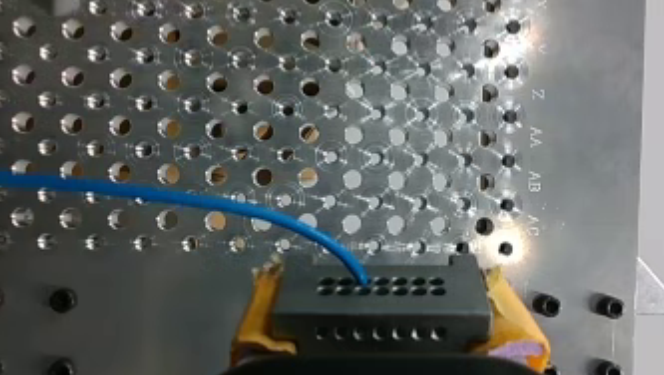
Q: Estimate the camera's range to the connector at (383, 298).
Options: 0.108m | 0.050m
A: 0.108m
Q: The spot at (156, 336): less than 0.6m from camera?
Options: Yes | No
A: Yes
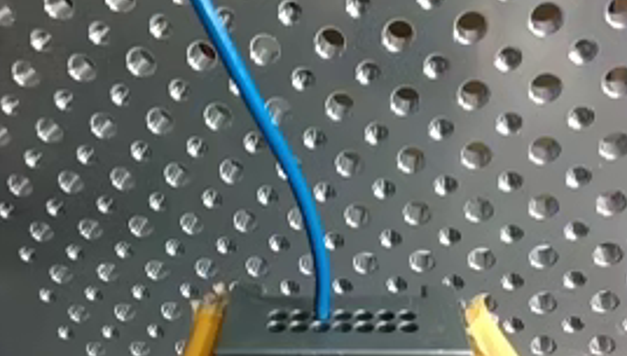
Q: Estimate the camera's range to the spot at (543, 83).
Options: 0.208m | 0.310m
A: 0.208m
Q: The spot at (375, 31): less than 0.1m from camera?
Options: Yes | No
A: No
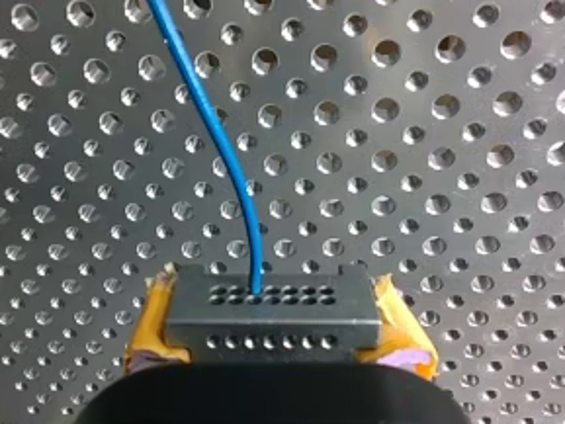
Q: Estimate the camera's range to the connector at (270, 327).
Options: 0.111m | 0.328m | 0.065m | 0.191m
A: 0.111m
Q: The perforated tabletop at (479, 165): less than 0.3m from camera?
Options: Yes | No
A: Yes
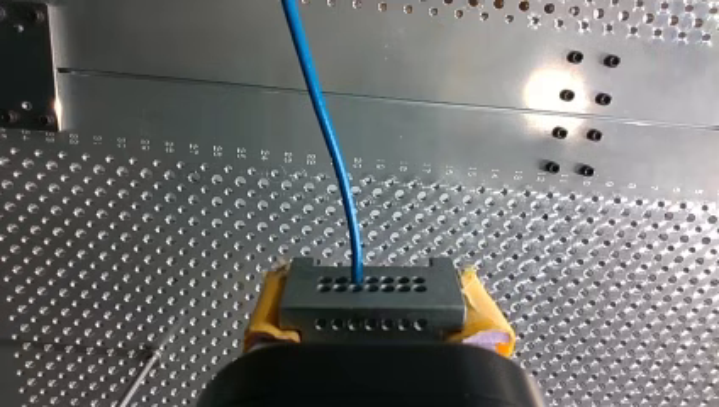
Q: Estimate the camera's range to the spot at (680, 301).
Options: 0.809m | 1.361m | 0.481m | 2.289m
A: 0.481m
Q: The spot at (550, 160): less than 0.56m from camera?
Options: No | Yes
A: Yes
